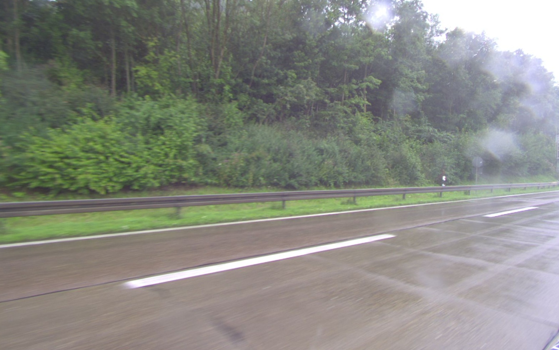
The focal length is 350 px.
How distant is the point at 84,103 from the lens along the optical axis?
15.0m

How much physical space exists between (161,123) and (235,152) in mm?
3847

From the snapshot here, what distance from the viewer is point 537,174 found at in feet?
155

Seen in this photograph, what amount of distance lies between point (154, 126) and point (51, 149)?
443 cm

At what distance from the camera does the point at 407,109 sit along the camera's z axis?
1592 inches

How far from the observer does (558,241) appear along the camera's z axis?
786 centimetres

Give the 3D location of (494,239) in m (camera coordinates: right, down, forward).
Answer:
(4.88, 1.41, 8.04)

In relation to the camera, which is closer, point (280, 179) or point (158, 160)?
point (158, 160)

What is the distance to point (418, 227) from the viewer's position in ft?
31.6

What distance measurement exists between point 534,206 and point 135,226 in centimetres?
1678

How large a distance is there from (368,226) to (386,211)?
3.88 meters

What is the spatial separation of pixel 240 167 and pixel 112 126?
6.01 m

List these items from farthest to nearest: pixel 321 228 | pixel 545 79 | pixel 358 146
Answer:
pixel 545 79 → pixel 358 146 → pixel 321 228

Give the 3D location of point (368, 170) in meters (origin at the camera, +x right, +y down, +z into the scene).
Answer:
(5.94, -0.26, 23.54)

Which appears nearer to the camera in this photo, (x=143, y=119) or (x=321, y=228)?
(x=321, y=228)

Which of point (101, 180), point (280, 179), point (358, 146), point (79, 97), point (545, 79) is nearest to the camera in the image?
point (101, 180)

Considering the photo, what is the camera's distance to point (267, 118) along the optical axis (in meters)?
24.1

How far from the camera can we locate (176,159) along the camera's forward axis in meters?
15.1

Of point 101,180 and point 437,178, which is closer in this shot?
point 101,180

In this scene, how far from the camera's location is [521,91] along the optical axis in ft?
189

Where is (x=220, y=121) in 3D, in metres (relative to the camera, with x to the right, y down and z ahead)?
(-3.31, -2.90, 19.85)

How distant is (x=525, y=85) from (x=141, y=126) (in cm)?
6323

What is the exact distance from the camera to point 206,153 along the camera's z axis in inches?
661
